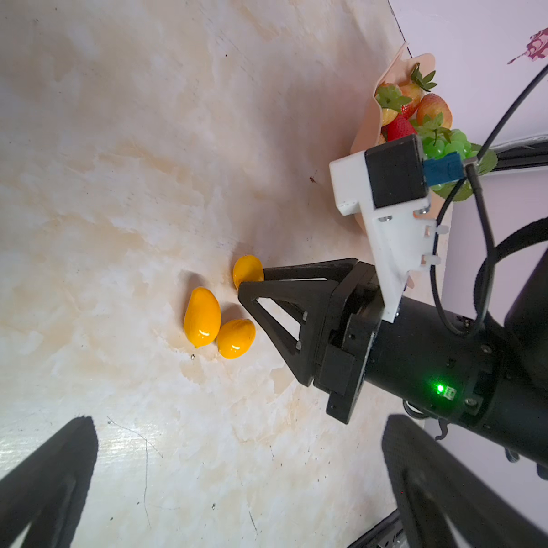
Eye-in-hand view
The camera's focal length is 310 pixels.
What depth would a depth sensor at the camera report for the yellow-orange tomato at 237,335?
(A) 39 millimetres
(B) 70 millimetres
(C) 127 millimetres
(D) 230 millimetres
D
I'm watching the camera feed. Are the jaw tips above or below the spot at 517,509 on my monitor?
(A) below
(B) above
B
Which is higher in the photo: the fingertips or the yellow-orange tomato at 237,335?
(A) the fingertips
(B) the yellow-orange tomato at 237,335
B
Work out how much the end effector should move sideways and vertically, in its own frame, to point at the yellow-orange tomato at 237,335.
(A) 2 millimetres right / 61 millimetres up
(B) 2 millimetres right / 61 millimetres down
B
